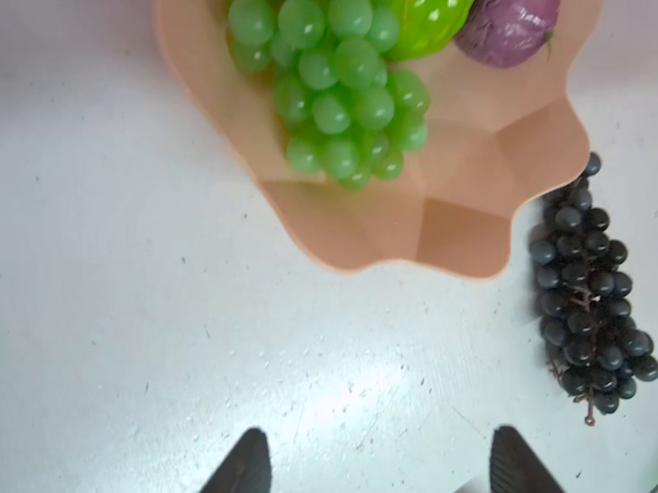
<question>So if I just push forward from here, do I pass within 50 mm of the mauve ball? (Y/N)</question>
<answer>N.</answer>
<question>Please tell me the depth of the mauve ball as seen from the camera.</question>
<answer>235 mm.</answer>
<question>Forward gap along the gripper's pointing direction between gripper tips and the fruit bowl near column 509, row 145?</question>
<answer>204 mm.</answer>
